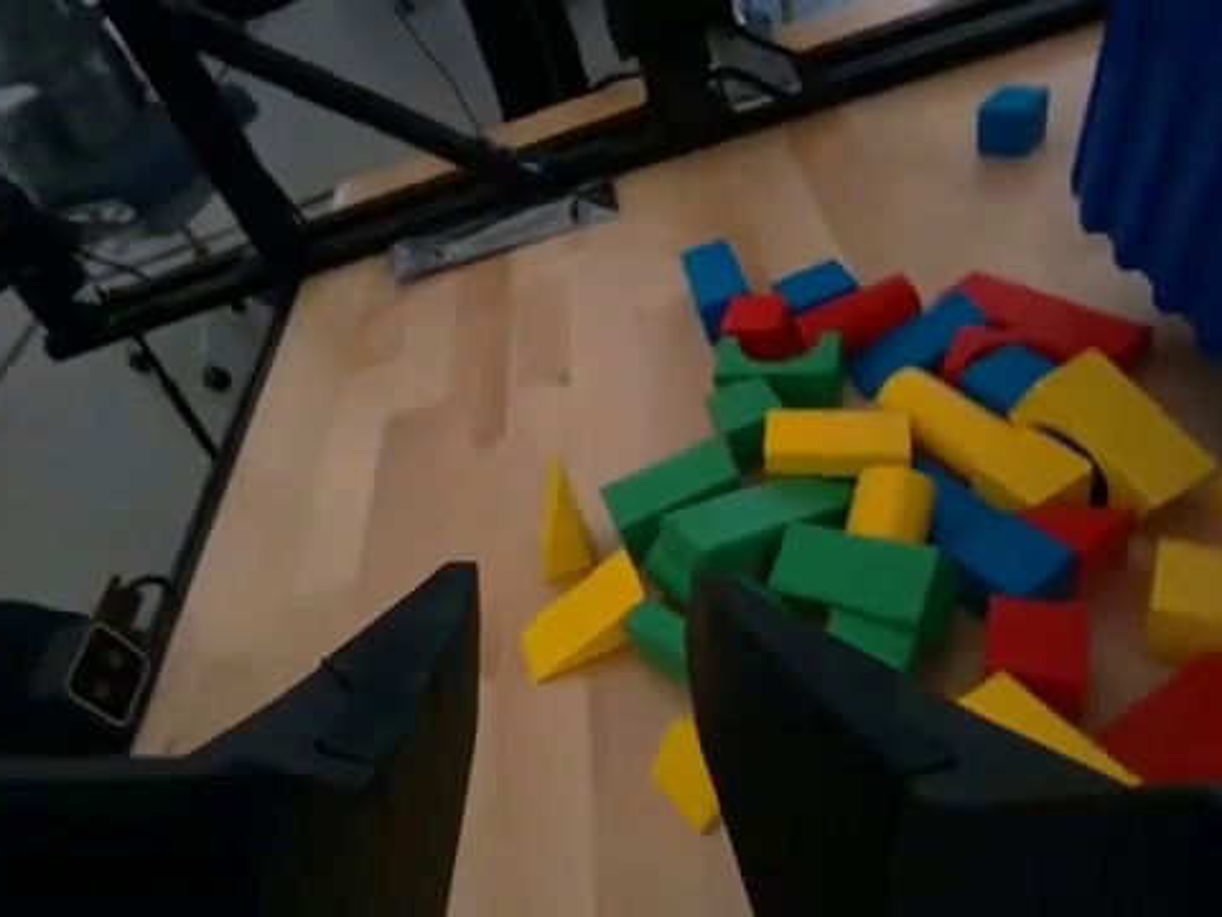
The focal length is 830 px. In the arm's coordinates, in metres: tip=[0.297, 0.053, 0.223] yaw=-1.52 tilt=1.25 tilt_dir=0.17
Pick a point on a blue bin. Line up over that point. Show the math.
Blue bin: pixel (1195, 136)
Where the gripper would land: below the picture
Gap right in the picture ≈ 0.218 m
Gap up in the picture ≈ 0.228 m
Picture right, in the arm's axes = (cos(yaw), sin(yaw)) = (cos(-1.52), sin(-1.52)) = (0.051, -0.999)
Picture up, in the arm's axes = (-sin(yaw), cos(yaw)) = (0.999, 0.051)
Move = gap right * picture right + gap up * picture up = 0.218 * (0.051, -0.999) + 0.228 * (0.999, 0.051) = (0.239, -0.206) m
Target = tip + move = (0.297, 0.053) + (0.239, -0.206) = (0.536, -0.153) m
Length of the move = sqrt(0.239^2 + (-0.206)^2) = 0.316 m
Already lined up (within 0.02 m)? 0.316 >= 0.02, so no
